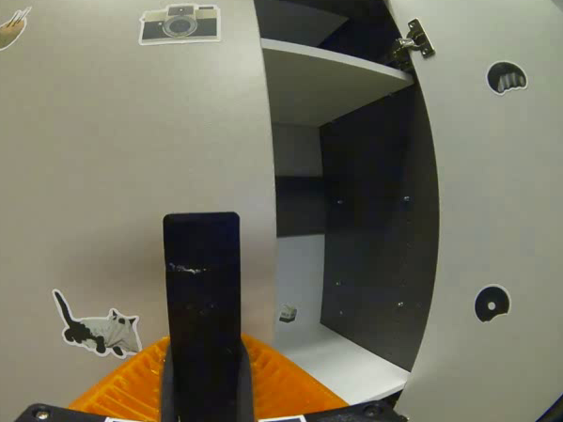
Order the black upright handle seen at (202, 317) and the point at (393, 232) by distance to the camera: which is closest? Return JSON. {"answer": "black upright handle seen at (202, 317)"}
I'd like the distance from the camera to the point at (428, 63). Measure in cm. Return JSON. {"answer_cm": 28.4}
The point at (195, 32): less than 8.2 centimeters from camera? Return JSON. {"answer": false}
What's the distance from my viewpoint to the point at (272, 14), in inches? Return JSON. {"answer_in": 14.8}
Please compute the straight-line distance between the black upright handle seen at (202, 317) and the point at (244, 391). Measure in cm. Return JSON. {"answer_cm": 4.0}
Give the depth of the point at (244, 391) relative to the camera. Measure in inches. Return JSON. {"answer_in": 3.5}
